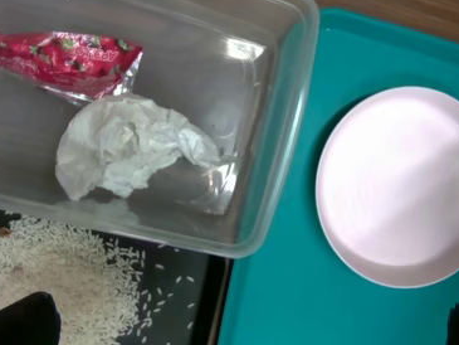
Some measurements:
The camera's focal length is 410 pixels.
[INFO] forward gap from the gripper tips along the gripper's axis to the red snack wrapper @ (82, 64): 26 cm
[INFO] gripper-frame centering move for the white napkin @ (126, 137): left by 10 cm / down by 5 cm
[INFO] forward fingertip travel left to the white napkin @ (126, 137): 23 cm
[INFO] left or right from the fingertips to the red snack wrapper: left
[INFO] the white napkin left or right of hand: left
